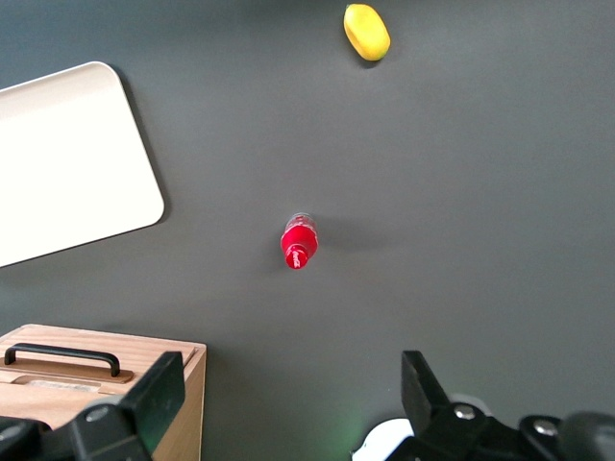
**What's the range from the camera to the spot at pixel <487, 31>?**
Looks like 54.2 cm.

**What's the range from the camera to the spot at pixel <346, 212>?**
Looks like 60.1 cm.

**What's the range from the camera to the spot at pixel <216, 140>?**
Looks like 58.3 cm.

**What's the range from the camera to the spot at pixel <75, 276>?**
Looks like 62.8 cm.

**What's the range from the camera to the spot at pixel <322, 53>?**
Looks like 55.4 cm.

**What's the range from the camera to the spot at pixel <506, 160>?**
Looks like 57.9 cm.

